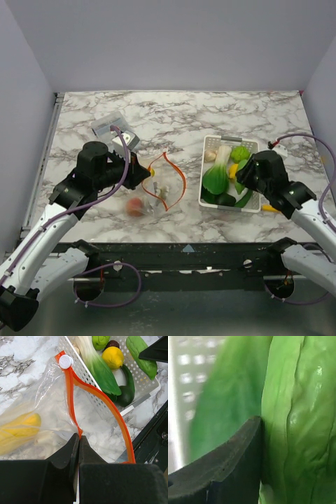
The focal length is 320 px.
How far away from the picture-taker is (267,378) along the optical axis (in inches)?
5.62

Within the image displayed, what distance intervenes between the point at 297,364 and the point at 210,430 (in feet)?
0.433

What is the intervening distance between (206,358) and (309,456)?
18.0cm

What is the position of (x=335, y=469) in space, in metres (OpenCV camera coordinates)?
(0.034, 0.021, 0.132)

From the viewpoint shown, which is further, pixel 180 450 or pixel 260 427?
pixel 180 450

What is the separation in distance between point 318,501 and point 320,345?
0.065m

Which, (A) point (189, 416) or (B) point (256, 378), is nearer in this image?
(B) point (256, 378)

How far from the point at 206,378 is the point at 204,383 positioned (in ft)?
0.066

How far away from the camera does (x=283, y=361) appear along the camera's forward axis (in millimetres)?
133

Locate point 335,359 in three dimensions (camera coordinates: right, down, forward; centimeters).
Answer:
(3.3, -2.4, 12.5)

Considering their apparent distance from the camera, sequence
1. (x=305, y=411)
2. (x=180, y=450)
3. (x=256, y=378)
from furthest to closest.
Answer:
(x=180, y=450), (x=256, y=378), (x=305, y=411)

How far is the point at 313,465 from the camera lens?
0.130 meters

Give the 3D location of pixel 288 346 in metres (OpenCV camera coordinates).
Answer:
(0.015, -0.031, 0.132)

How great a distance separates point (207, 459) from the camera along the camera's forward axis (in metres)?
0.101

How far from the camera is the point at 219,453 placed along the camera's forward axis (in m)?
0.106

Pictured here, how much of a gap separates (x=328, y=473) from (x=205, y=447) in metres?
0.134

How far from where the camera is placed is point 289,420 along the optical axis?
12.9 cm

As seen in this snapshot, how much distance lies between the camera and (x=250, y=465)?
4.23 inches

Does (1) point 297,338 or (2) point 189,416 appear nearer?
(1) point 297,338

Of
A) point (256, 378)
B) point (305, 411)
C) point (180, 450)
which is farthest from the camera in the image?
point (180, 450)

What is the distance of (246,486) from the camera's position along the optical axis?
0.322 ft

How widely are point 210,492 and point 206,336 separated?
23.1cm

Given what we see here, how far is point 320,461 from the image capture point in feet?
0.425
